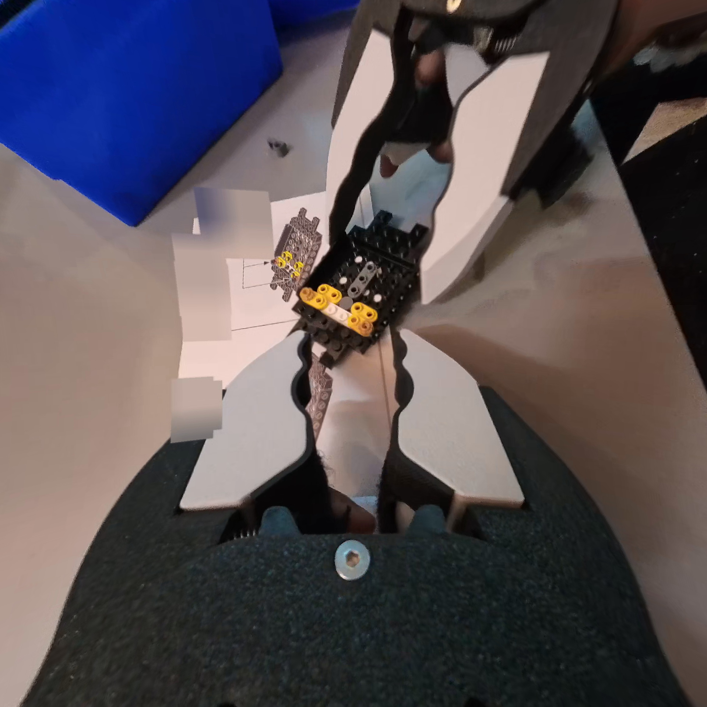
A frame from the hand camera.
**From this vantage point, how far off is pixel (x=603, y=196)? Use inches.**
6.5

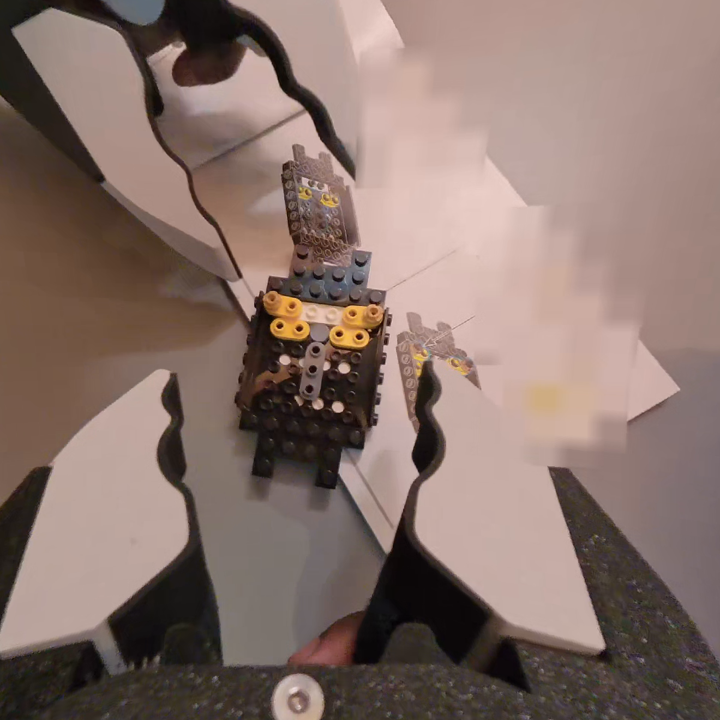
**From this vantage point, how far off is the pale table seen at (x=631, y=46)? Use inches.**
9.3

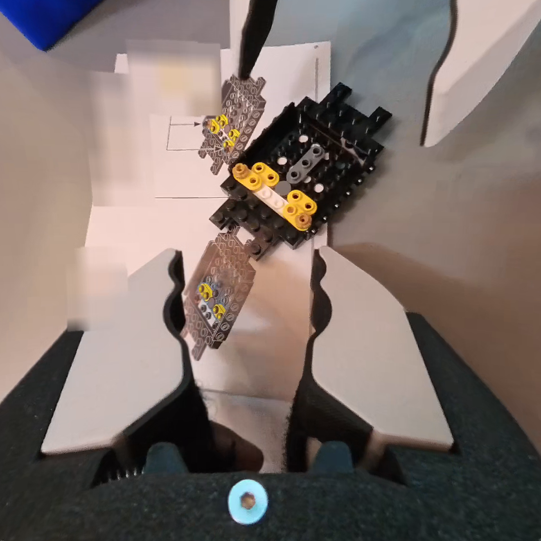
**From this vantage point, how far off is pixel (x=533, y=293)? Use inches.**
6.0

